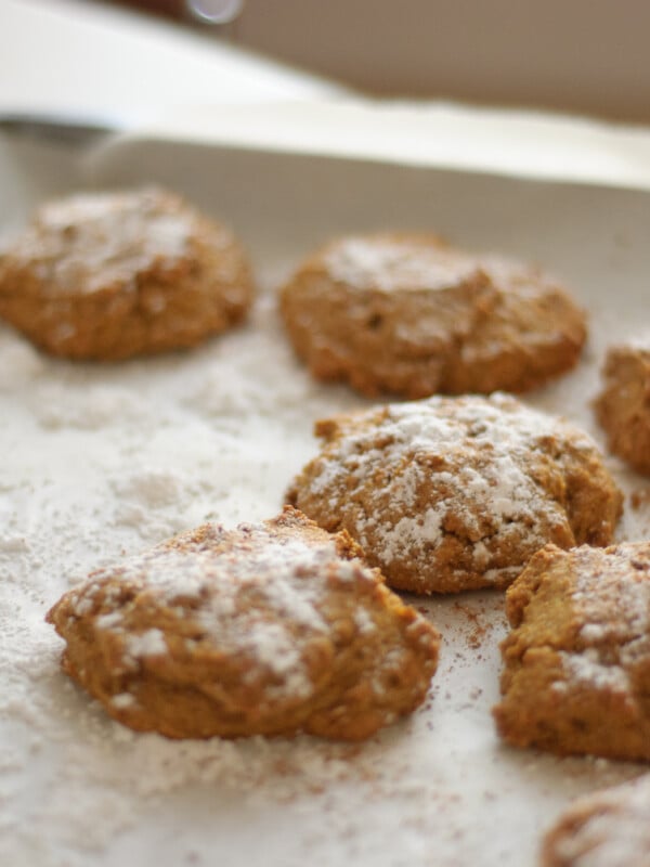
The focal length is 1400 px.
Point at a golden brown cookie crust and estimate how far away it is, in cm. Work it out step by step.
Position in the image: (249, 635)
Opposite edges: (48, 619), (438, 645)
Apparent size = sqrt((438 - 48)**2 + (645 - 619)**2) = 391 px
Physical size ~ 6.2 cm
Depth = focal length * physical size / apparent size = 1400 * 6.2 / 391 = 22.2 cm
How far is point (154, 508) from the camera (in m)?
0.270
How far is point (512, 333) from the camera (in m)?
0.304
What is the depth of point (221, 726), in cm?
21.9
